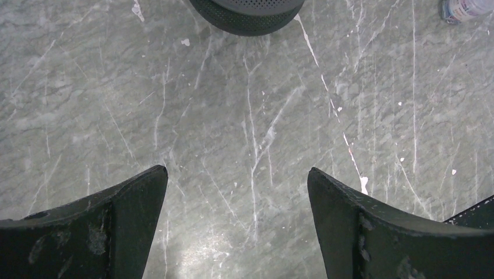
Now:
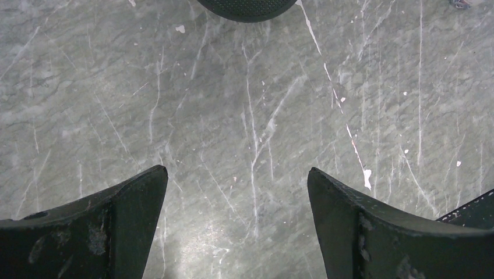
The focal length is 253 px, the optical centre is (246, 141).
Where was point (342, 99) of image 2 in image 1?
[339, 109]
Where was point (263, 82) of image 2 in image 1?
[263, 92]
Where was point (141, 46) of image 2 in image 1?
[148, 58]
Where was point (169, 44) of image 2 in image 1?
[175, 56]
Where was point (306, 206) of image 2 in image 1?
[305, 211]
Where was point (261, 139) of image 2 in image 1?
[261, 147]
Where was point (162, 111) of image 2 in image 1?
[167, 119]
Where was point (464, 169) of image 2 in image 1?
[459, 177]
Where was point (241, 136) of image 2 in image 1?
[242, 143]
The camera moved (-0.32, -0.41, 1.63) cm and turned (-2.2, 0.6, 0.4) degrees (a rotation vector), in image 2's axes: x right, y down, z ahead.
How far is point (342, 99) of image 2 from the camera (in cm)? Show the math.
In image 1: (339, 109)
Lens distortion: small
With the camera's turn undone = (339, 109) rotated by (2.2, -0.6, -0.4) degrees = (336, 99)
Shift in x = 336 − 342 = -6 px, too small to triangulate
Estimated depth ≈ 38.9 cm
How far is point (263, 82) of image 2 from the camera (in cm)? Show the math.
In image 1: (263, 92)
Lens distortion: small
With the camera's turn undone = (263, 92) rotated by (2.2, -0.6, -0.4) degrees = (260, 82)
Shift in x = 260 − 263 = -3 px, too small to triangulate
Estimated depth ≈ 36.7 cm
